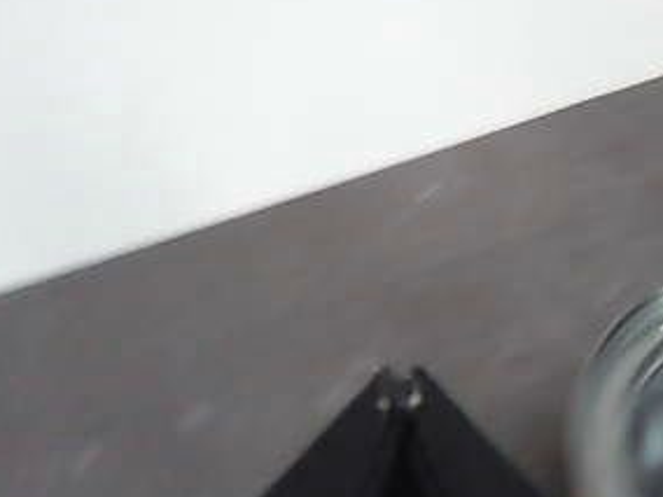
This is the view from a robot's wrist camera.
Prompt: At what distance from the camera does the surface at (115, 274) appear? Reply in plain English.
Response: Estimated at 78.4 cm.

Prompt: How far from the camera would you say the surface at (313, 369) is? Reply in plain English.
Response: That's 65.8 cm.

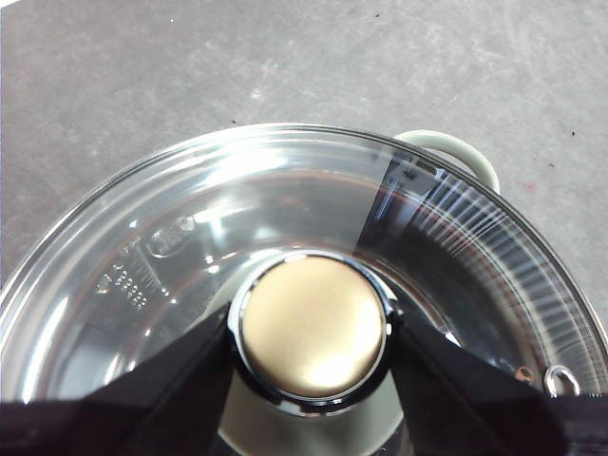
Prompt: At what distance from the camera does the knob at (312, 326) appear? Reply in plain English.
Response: Estimated at 10.9 cm.

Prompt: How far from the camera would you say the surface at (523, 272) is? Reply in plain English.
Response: That's 18.9 cm.

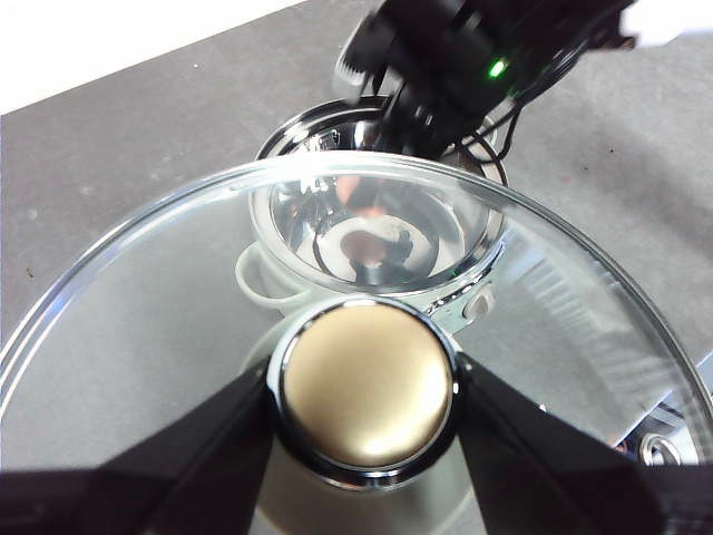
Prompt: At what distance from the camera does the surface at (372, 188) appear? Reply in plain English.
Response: Estimated at 23.1 cm.

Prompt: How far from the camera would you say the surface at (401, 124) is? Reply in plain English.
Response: That's 36.2 cm.

